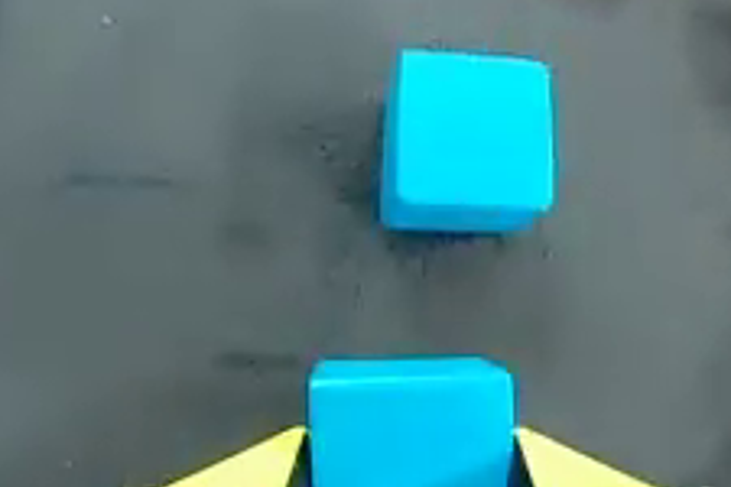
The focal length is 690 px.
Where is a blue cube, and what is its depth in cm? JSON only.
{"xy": [466, 118], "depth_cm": 13.0}
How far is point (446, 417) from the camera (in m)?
0.10
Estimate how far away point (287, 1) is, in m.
0.16
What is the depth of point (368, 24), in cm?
16.5
